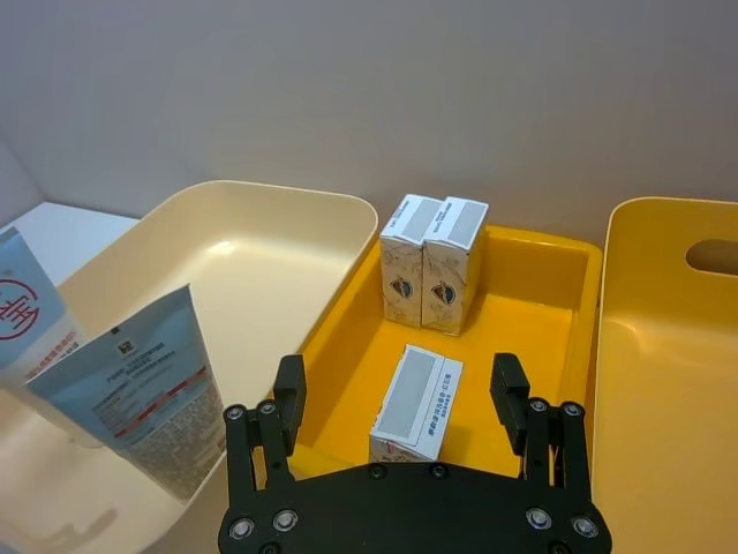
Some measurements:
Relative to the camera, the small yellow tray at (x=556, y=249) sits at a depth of 366 millimetres.
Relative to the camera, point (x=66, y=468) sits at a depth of 351 millimetres.
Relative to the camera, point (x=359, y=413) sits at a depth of 350 millimetres.
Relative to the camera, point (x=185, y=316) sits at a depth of 228 millimetres.
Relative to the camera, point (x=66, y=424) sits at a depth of 335 millimetres.
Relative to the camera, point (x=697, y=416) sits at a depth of 318 millimetres.
